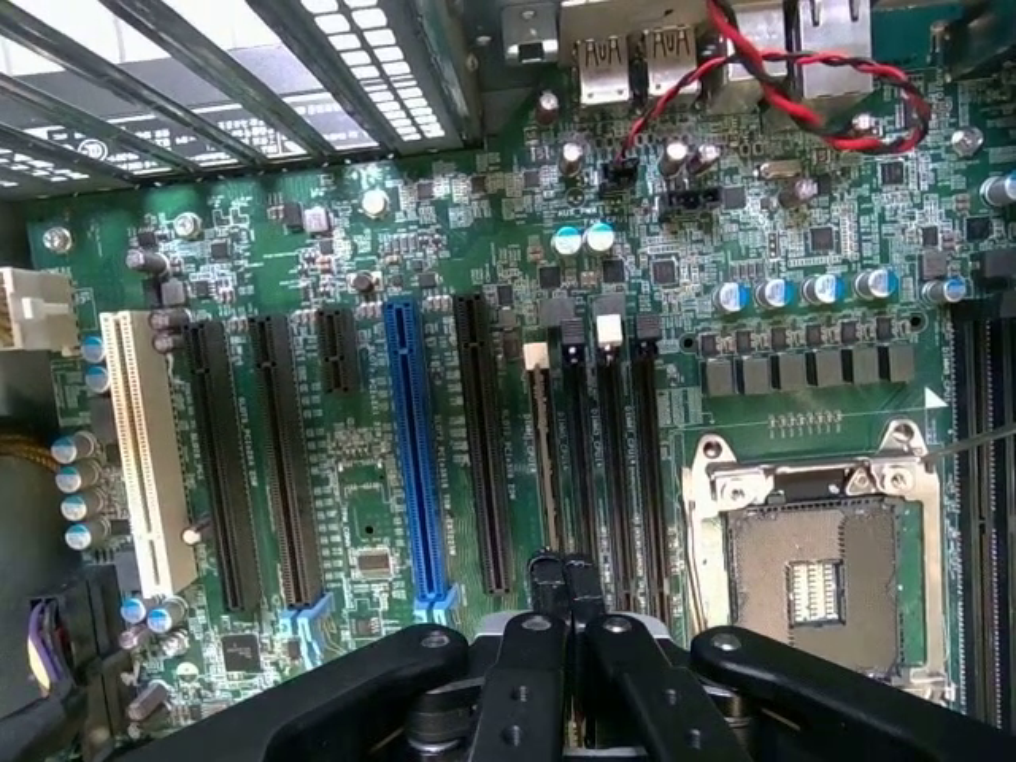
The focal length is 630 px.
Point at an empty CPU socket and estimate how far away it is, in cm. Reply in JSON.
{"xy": [812, 578], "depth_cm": 18.8}
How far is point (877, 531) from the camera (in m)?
0.18
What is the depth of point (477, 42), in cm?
15.7
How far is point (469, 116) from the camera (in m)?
0.16
